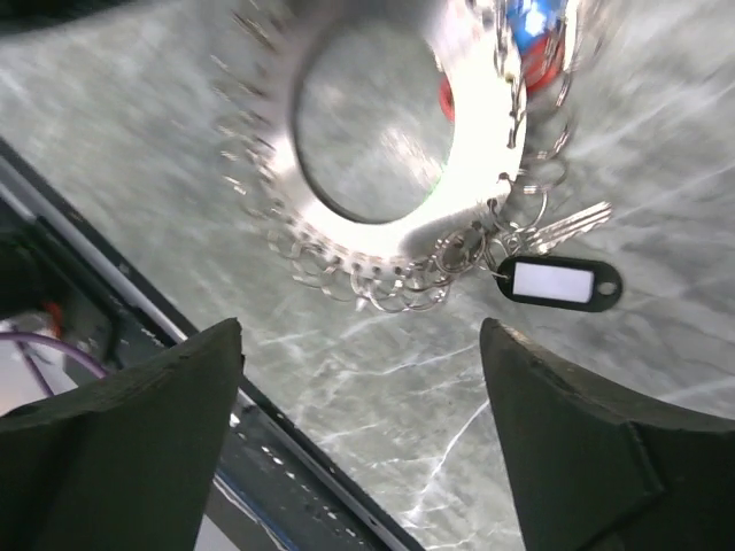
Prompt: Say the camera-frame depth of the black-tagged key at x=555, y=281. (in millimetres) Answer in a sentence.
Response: In this image, the depth of the black-tagged key at x=555, y=281 is roughly 188 millimetres.

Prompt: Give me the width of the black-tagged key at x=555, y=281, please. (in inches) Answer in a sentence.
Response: From the image, the width of the black-tagged key at x=555, y=281 is estimated at 0.9 inches.

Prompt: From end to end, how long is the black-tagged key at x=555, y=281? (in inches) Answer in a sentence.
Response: The object referred to as the black-tagged key at x=555, y=281 is roughly 1.9 inches long.

